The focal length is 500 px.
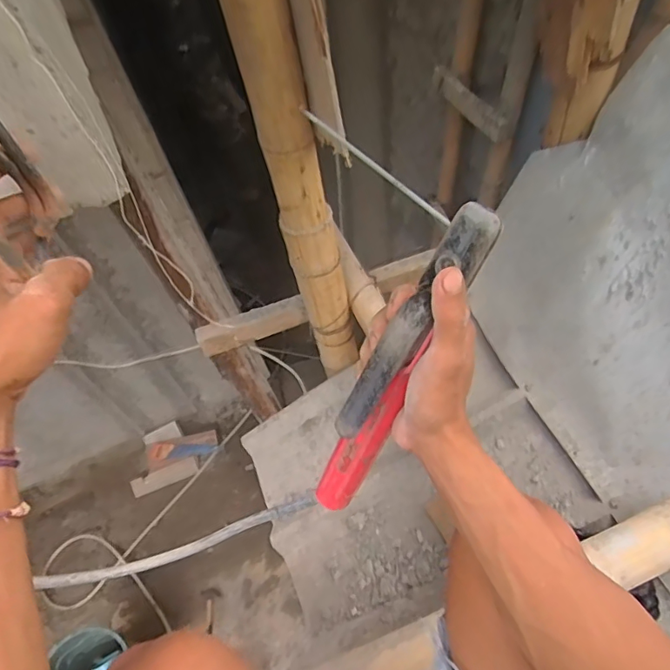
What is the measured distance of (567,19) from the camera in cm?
79.3

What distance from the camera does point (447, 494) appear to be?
0.334 metres

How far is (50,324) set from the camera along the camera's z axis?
288 millimetres

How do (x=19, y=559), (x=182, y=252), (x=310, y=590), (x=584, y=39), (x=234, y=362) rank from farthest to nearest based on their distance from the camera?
(x=234, y=362), (x=182, y=252), (x=310, y=590), (x=584, y=39), (x=19, y=559)

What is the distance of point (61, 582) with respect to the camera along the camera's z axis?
1.539ft

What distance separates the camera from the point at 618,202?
0.800 meters

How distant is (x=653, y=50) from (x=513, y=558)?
2.857 ft

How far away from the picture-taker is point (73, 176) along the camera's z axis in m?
0.379

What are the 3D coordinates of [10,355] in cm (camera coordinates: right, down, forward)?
(-17.2, 1.2, 28.3)

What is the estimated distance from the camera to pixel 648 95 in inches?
30.75

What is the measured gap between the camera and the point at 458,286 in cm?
29.4

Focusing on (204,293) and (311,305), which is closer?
(311,305)

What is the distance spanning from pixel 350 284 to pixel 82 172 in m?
0.745

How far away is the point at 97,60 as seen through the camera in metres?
2.011

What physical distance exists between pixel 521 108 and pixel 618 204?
28.32 inches

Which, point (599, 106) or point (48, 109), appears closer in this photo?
point (48, 109)

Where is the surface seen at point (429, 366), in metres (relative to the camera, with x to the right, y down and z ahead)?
(0.060, 0.021, 0.307)

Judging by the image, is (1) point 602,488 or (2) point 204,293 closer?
(1) point 602,488

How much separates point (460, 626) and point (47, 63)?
48.7 cm

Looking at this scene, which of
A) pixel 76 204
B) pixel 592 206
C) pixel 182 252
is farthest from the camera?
pixel 182 252

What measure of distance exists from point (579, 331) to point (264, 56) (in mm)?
649

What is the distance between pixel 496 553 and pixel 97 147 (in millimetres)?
389

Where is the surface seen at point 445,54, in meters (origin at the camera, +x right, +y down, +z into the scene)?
(0.410, -1.014, 1.883)
